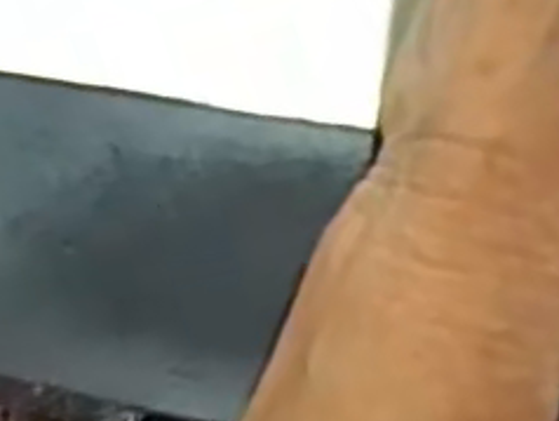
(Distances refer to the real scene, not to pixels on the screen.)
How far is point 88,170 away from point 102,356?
33 mm

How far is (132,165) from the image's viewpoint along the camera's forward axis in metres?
0.235

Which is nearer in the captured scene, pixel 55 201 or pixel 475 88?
pixel 475 88

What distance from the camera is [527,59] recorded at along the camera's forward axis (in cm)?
19.8

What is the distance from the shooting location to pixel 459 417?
0.637 ft

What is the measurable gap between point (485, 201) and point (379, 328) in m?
0.025

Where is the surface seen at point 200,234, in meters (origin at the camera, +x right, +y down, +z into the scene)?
(-0.014, 0.004, 0.236)

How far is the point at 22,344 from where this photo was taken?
228mm

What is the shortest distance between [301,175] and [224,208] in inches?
0.62

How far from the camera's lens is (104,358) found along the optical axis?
230mm

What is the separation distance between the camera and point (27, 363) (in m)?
0.229

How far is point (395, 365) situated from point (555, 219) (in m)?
0.032

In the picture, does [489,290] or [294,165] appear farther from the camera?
[294,165]

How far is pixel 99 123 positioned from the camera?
23.6 centimetres

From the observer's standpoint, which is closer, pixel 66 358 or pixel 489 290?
pixel 489 290

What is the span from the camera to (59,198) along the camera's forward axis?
231 millimetres

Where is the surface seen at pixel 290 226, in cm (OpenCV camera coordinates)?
(0.2, 0.3, 24.0)

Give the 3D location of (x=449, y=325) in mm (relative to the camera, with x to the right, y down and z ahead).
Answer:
(25, 17, 196)

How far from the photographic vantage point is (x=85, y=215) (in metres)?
0.231

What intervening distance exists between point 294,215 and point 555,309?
6.0 cm
